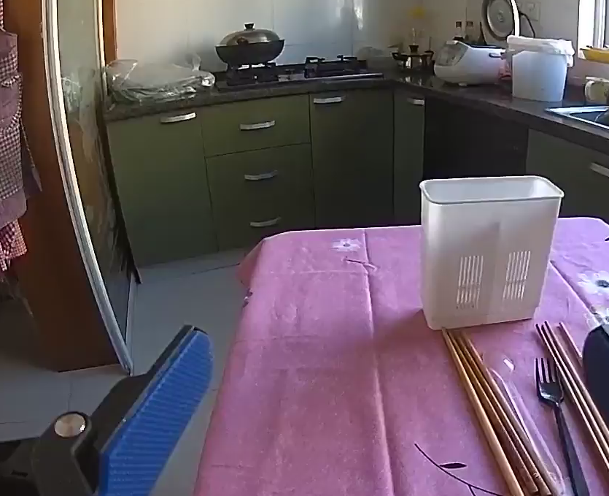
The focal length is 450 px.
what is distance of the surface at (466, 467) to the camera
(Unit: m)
Close to 0.32 m.

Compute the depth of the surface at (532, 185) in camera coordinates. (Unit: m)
It's roughly 0.45 m from the lens.

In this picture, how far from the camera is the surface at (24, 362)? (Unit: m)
Close to 1.51 m.

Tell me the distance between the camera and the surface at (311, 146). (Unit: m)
1.94 m or so.

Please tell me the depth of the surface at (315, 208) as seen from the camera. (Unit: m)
Somewhere near 2.09 m.

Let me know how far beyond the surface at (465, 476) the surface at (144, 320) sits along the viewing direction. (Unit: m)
Roughly 1.45 m farther from the camera.

